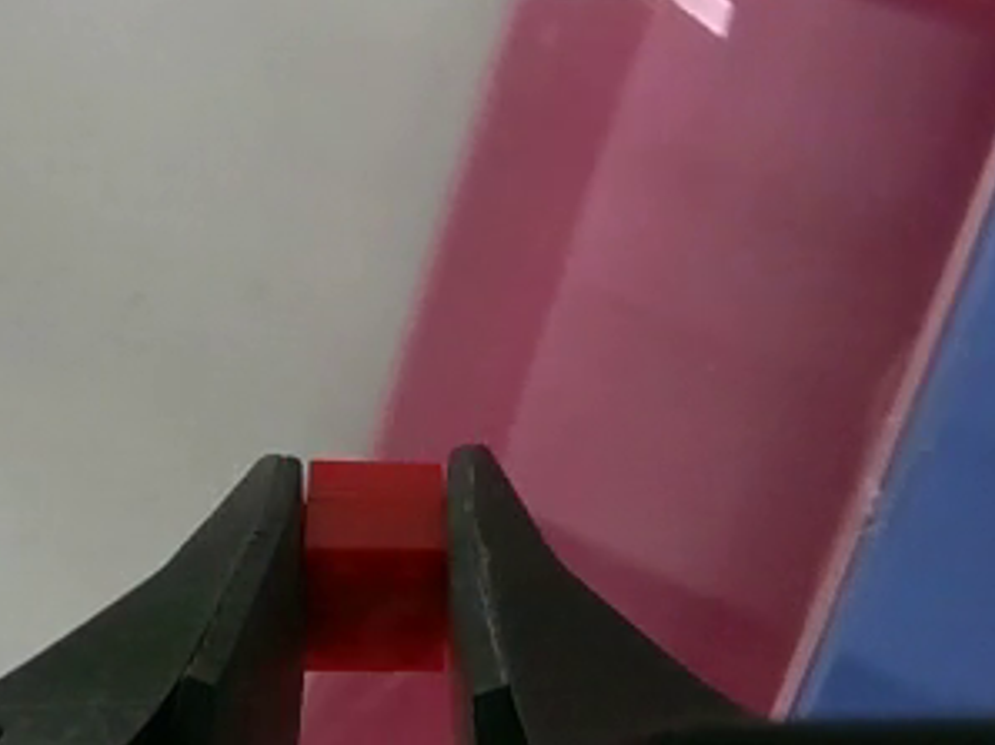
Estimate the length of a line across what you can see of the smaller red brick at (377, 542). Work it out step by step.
Physical span ≈ 2.1 cm
Edge pixels: (377, 462), (377, 673)
Span in the image = 673 - 462 = 211 px
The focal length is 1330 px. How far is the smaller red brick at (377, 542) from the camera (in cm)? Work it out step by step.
Distance = focal length * physical span / span in the image = 1330 * 2.1 / 211 = 13.2 cm
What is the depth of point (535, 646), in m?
0.089
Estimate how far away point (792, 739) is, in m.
0.034
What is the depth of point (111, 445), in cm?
31.9
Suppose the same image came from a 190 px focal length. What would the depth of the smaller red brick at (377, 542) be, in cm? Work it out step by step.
Distance = focal length * physical span / span in the image = 190 * 2.1 / 211 = 1.9 cm
